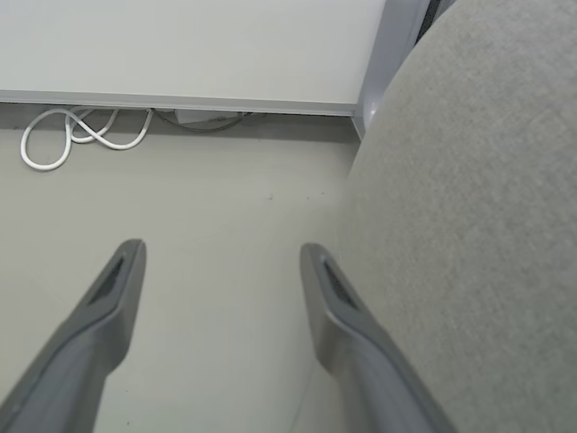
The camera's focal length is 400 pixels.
Need to know the nearer one: the spot at 381,49 or the spot at 251,307. -> the spot at 251,307
depth from camera for the spot at 362,220
No need to be exact. -> 28 cm
Tell me if the spot at 262,388 is nearer to the camera than 20 cm. -> no
How far does the spot at 251,307 sit from the spot at 396,138? No need to be exact. -> 26 cm
